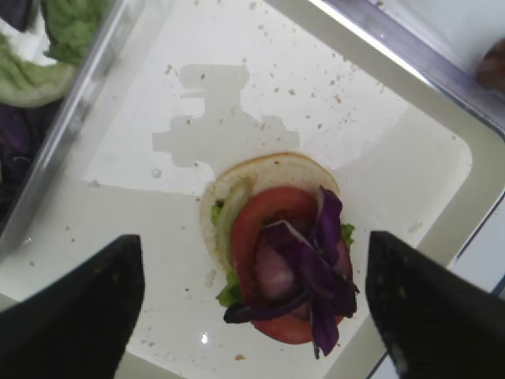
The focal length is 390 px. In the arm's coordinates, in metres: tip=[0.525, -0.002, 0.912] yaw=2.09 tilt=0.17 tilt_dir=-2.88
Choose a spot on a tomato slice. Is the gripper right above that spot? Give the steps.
Tomato slice: pixel (269, 212)
Spot straight below the gripper: (245, 182)
Gap right in the picture: about 0.014 m
Gap up in the picture: about -0.015 m
Picture right, in the arm's axes = (cos(yaw), sin(yaw)) = (cos(2.09), sin(2.09)) = (-0.496, 0.868)
Picture up, in the arm's axes = (-sin(yaw), cos(yaw)) = (-0.868, -0.496)
Move = gap right * picture right + gap up * picture up = 0.014 * (-0.496, 0.868) + (-0.015) * (-0.868, -0.496) = (0.006, 0.020) m
New position = tip + move = (0.525, -0.002) + (0.006, 0.020) = (0.531, 0.018) m
Distance to move = sqrt(0.006^2 + 0.020^2) = 0.021 m
Lined up (within 0.02 m)? 0.021 >= 0.02, so no
